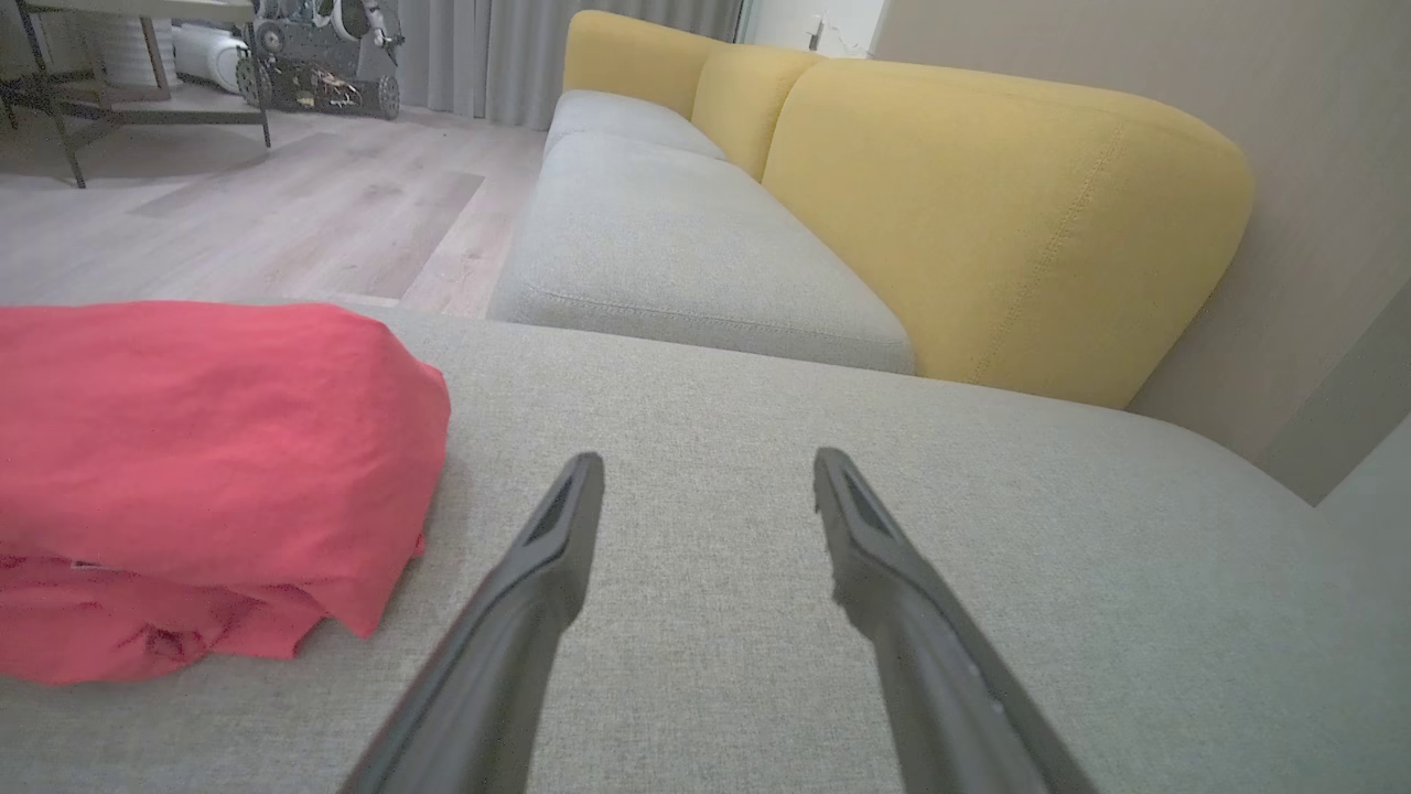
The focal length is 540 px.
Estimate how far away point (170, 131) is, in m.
1.81
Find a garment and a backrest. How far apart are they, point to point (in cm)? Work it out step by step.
Garment: at (223, 431), depth ~ 18.0 cm
Backrest: at (1026, 205), depth ~ 64.3 cm
Offset in the image plane ~ 61.4 cm
Depth offset = 64.3 - 18.0 = 46.3 cm
Total distance = sqrt(offset in the image plane**2 + depth offset**2) = sqrt(61.4**2 + 46.3**2) = 76.9 cm
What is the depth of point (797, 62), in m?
1.52
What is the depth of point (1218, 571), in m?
0.36
